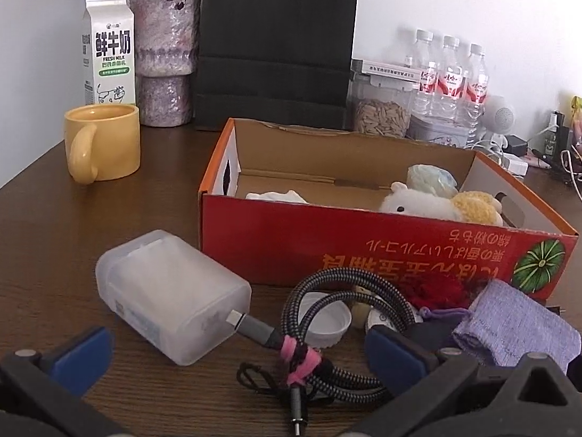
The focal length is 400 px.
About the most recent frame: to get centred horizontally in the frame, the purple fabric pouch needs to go left.
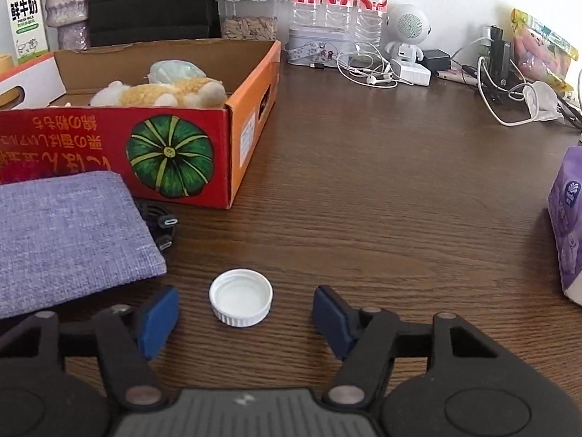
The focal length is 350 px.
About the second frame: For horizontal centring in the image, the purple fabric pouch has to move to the right.
